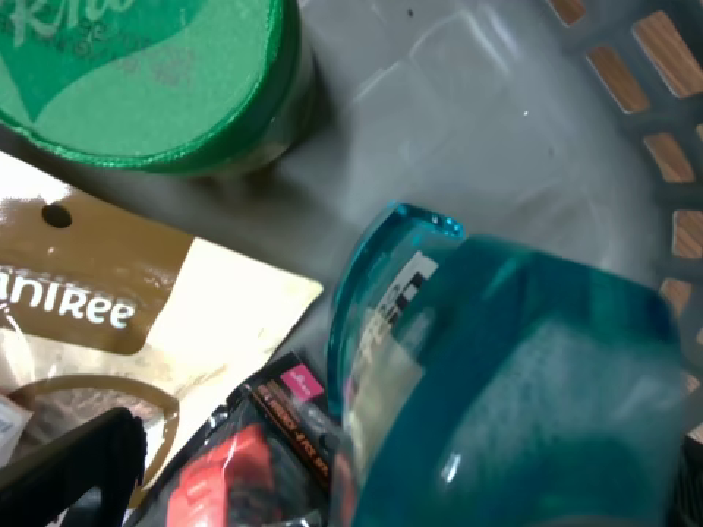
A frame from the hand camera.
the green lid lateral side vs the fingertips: Left
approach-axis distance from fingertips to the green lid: 26 millimeters
